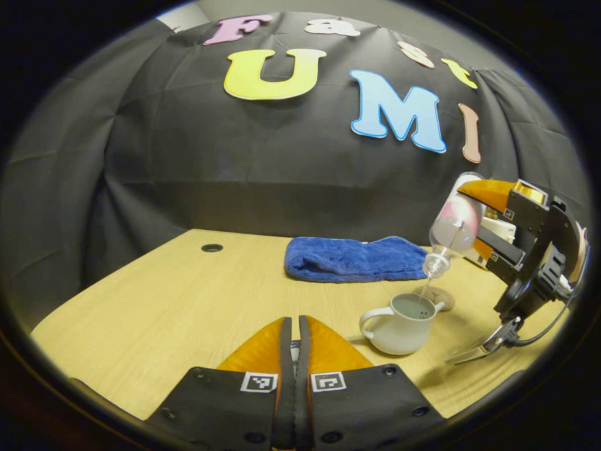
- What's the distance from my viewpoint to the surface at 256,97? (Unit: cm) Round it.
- The depth is 50 cm.
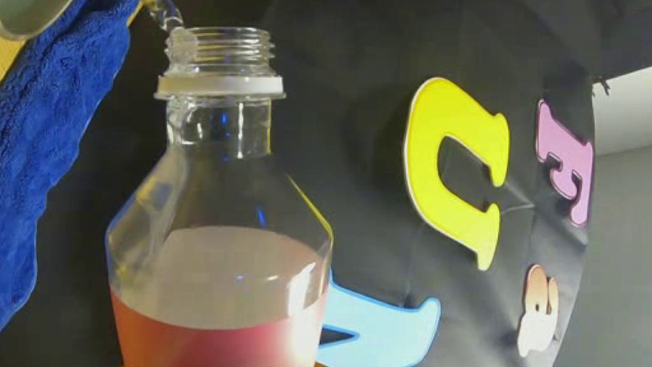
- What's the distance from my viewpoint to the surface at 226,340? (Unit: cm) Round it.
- The depth is 8 cm.
